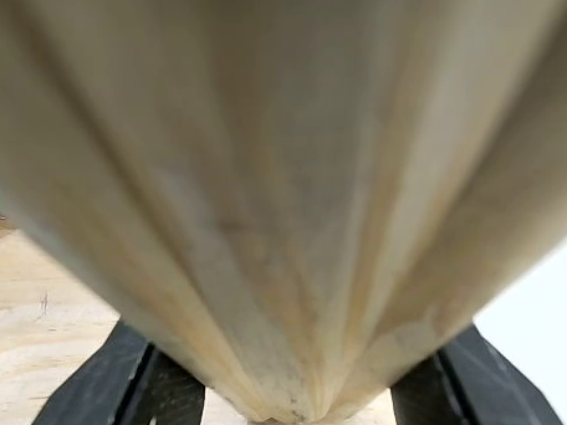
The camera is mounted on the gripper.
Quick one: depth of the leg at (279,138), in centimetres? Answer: 4.6 cm
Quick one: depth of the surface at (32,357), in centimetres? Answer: 11.4 cm
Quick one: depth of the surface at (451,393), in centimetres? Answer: 5.6 cm
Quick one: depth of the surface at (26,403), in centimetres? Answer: 10.5 cm
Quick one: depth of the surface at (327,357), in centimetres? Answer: 6.3 cm
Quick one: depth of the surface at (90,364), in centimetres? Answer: 6.2 cm
